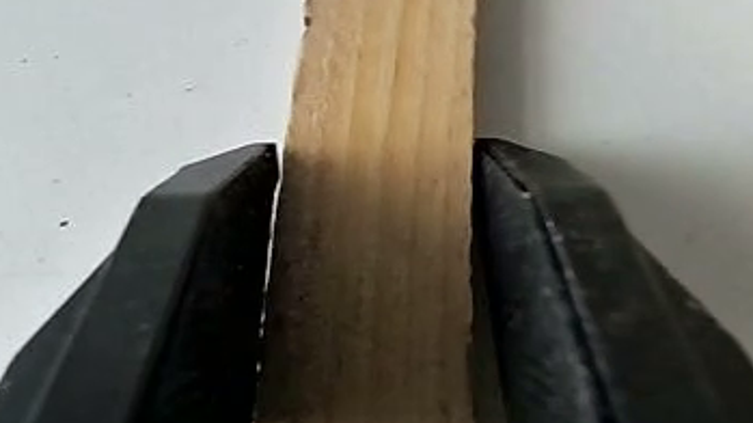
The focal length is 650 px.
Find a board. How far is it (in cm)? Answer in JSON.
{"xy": [365, 415], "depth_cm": 7.8}
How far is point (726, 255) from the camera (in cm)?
9.8
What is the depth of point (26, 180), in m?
0.113
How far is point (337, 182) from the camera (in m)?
0.092
